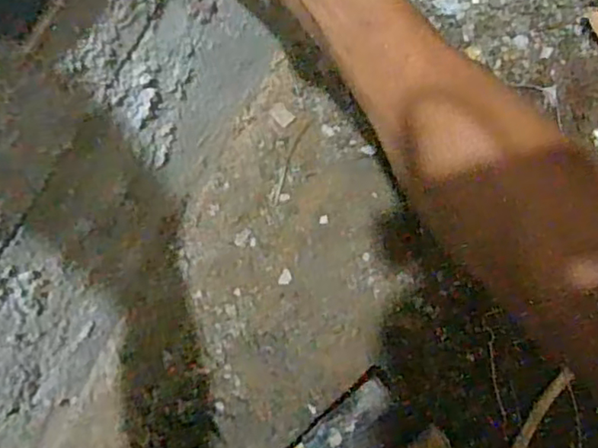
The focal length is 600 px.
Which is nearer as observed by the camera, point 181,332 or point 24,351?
point 24,351

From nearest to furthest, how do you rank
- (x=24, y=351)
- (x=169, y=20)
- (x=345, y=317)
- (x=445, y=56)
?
(x=445, y=56) < (x=169, y=20) < (x=24, y=351) < (x=345, y=317)

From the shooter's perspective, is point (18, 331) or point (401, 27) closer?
point (401, 27)

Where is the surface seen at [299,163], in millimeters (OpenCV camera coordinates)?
(4, -60, 599)

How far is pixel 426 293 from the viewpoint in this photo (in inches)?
21.87

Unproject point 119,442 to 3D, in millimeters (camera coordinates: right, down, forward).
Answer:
(-148, 188, 595)

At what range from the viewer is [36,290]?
1.563 feet

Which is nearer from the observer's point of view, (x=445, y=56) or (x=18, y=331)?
(x=445, y=56)

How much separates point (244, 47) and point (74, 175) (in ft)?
0.607

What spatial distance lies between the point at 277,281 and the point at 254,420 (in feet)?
0.402

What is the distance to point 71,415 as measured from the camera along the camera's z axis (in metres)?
0.598

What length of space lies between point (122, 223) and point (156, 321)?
4.47 inches

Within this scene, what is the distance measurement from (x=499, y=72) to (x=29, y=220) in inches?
16.77

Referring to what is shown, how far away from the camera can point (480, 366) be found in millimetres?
536

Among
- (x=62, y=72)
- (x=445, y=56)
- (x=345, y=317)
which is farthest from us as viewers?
(x=345, y=317)

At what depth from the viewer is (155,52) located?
457mm

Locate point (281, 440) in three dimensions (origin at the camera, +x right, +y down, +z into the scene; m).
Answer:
(-0.009, 0.188, 0.564)

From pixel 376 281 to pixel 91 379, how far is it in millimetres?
262

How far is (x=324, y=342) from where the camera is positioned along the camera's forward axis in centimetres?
56.9

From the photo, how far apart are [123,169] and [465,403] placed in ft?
1.146

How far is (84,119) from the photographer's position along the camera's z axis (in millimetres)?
430

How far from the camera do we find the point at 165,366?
0.594 m

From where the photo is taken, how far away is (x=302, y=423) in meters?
0.562
